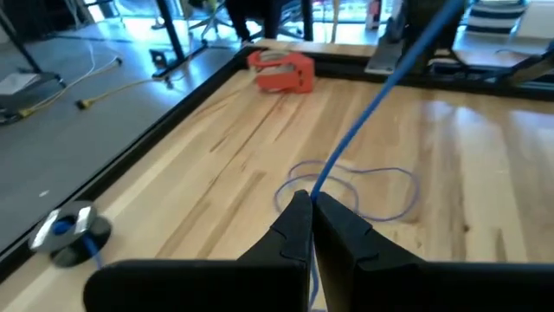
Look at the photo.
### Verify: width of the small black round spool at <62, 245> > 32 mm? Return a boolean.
true

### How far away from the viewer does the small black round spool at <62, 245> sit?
about 289 mm

